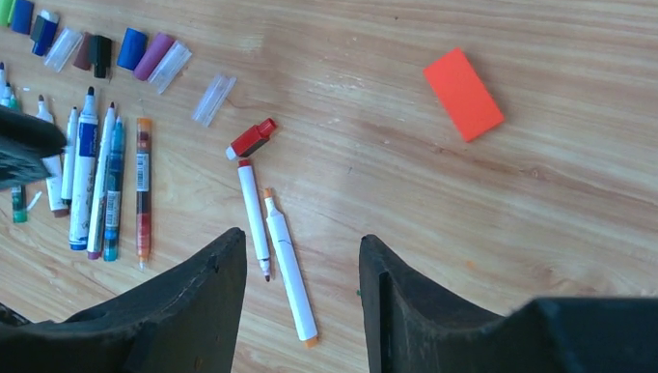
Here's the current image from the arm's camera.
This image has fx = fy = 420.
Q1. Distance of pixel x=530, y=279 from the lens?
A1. Approximately 9.5 in

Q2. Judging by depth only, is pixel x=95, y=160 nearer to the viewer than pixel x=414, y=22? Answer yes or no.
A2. No

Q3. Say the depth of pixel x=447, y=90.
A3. Approximately 9.5 in

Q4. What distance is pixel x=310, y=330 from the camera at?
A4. Approximately 11.1 in

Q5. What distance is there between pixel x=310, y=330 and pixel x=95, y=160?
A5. Approximately 9.2 in

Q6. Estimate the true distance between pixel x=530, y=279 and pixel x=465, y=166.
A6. Approximately 3.0 in

